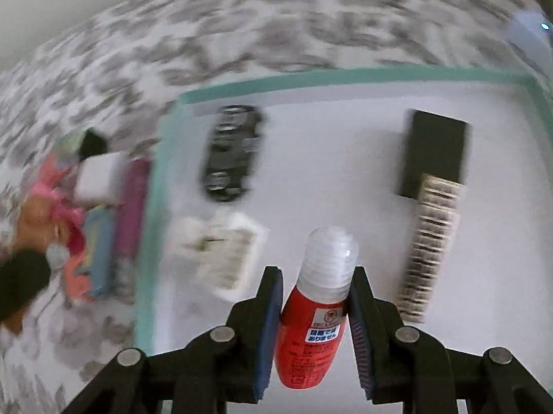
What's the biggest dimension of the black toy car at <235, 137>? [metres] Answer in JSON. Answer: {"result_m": 0.068}
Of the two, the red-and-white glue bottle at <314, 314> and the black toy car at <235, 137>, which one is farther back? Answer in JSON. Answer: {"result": "black toy car"}
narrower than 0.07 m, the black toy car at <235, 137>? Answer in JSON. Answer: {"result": true}
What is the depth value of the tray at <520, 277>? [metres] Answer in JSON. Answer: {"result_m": 0.166}
